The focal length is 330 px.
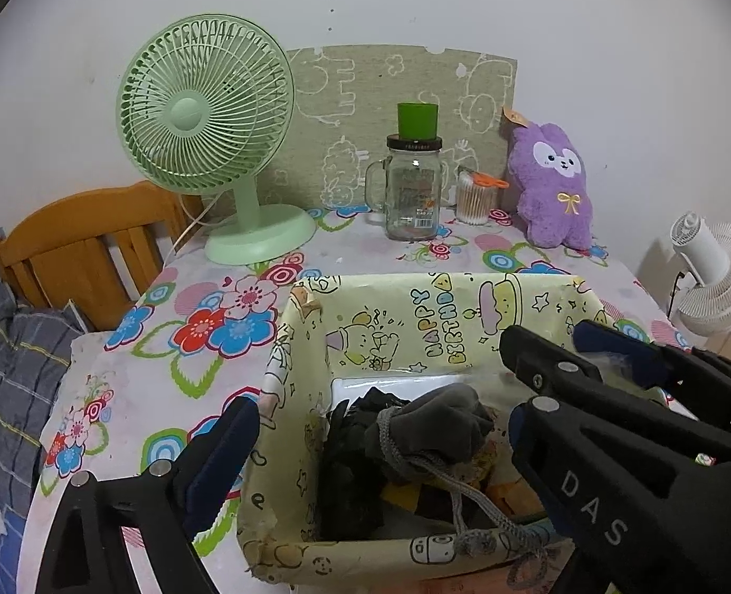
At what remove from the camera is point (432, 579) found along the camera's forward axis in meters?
0.07

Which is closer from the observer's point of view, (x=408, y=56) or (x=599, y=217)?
(x=408, y=56)

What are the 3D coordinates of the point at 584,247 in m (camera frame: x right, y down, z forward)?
(0.336, -0.080, 0.417)

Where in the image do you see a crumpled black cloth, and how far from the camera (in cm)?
(350, 449), 15.7 cm

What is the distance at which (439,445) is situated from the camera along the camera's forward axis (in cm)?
11.9

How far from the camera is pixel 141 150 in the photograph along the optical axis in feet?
0.91

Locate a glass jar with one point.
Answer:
[413,189]

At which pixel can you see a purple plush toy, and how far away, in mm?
(552, 184), 400 mm

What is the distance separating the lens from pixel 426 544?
0.08 meters

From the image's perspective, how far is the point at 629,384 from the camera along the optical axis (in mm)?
101

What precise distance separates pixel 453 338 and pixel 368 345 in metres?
0.06

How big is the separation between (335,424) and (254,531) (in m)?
0.11

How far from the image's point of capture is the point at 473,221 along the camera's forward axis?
48.7 centimetres

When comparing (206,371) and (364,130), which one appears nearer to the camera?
(206,371)

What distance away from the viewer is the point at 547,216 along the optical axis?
1.335ft

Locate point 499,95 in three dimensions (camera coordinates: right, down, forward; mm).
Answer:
(216, -337, 430)

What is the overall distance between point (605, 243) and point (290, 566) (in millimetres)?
779

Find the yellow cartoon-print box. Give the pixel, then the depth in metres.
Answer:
(420, 321), 0.204 metres

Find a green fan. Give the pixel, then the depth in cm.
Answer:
(205, 115), 26.0 cm

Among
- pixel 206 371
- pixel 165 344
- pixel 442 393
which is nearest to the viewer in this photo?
pixel 442 393

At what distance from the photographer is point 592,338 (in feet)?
0.42

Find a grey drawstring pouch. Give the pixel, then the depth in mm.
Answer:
(432,430), 121 mm

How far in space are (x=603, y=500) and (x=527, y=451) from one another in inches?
0.95
